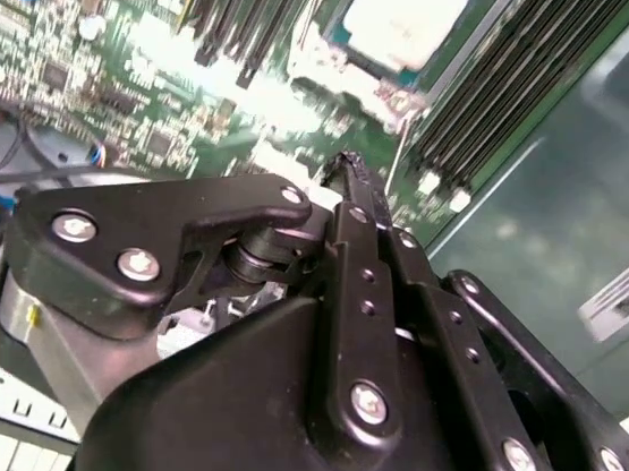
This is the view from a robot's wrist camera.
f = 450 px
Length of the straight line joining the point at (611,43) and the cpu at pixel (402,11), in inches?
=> My estimate is 4.0 inches.
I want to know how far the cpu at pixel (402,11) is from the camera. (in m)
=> About 0.192 meters from the camera.
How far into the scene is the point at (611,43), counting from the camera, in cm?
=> Estimated at 20.3 centimeters.
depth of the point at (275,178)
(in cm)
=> About 12.1 centimeters from the camera.
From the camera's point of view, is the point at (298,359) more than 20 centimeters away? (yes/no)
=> no
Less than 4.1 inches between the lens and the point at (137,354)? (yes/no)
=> yes
